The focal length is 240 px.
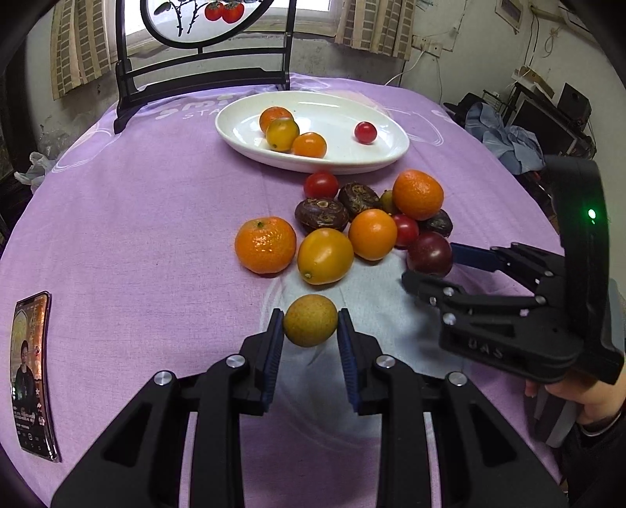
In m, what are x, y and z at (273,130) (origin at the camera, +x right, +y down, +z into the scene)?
(-0.038, -0.137, 0.232)

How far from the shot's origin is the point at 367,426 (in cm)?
11.5

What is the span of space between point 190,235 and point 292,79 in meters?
0.51

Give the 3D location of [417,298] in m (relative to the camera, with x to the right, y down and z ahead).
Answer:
(0.085, 0.032, 0.174)

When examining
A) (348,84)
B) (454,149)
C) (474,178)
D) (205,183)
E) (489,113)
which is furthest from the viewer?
(489,113)

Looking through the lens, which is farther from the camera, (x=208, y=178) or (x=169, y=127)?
(x=169, y=127)

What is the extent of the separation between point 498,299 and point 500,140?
1.13 metres

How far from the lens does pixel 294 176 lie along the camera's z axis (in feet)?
0.79

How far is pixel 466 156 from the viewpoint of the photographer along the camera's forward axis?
0.34m

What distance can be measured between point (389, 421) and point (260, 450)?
0.312 ft

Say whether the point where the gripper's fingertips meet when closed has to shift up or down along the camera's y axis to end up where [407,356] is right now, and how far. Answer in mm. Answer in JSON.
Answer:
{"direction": "down", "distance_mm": 33}

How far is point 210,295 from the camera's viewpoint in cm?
15.6

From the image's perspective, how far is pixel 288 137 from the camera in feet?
0.77

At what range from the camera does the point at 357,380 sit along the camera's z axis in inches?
2.90

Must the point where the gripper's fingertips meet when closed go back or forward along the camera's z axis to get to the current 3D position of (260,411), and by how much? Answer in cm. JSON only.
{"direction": "back", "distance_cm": 6.5}

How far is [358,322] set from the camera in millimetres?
158

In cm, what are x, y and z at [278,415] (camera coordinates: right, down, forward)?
(-1.7, 9.1, 11.6)

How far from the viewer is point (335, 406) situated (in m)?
0.12

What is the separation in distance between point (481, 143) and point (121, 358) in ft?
2.34

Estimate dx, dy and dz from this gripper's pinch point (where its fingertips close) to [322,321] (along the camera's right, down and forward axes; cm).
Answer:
(0.7, -0.5, -2.1)

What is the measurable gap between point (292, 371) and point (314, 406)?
2.6cm

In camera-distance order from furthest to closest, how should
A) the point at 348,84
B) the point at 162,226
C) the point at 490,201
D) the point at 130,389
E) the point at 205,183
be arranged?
the point at 348,84
the point at 490,201
the point at 205,183
the point at 162,226
the point at 130,389

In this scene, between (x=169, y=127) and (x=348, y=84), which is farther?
(x=348, y=84)

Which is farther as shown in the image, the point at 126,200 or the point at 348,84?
the point at 348,84

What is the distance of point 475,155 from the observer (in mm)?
358

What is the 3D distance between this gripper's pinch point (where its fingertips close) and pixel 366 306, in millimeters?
53
